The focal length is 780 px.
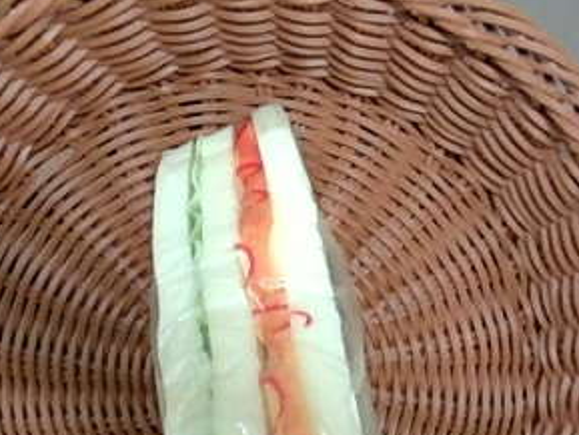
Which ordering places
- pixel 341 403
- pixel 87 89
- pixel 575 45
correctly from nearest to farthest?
pixel 341 403 → pixel 87 89 → pixel 575 45

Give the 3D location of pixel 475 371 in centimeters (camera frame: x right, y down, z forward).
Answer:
(6.8, 5.6, 27.9)

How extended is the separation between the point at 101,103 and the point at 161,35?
3.5 centimetres

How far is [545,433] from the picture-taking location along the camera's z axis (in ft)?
0.912

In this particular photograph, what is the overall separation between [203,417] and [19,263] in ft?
0.417

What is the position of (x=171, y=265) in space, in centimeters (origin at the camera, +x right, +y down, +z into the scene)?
(-3.1, 1.3, 20.5)

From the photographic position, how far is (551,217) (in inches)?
10.36

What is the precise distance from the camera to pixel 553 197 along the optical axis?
25.8 cm

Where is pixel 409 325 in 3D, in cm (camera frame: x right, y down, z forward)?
(4.3, 3.9, 27.8)

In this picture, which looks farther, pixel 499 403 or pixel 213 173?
pixel 499 403

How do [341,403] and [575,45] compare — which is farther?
[575,45]

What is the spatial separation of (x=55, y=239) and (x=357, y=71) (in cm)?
12.1

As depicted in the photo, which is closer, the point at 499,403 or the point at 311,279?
the point at 311,279

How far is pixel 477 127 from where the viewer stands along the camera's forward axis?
26.5 centimetres

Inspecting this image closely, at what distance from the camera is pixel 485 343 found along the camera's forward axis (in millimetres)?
277

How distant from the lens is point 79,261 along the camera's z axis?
11.04 inches

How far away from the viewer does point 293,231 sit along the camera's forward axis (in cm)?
20.2

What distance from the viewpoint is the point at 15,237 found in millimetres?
279

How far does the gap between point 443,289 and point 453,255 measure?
13 mm

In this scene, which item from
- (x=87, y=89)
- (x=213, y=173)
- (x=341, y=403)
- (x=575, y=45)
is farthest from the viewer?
(x=575, y=45)

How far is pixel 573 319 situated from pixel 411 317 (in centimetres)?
5.6

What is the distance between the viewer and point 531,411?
0.283 meters

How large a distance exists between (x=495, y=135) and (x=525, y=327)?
7.4 cm
